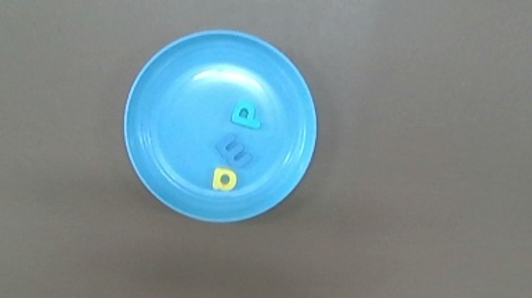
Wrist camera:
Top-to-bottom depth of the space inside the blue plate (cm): 1.8
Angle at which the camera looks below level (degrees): 82
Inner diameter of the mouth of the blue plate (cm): 18.3
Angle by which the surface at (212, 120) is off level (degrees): 1
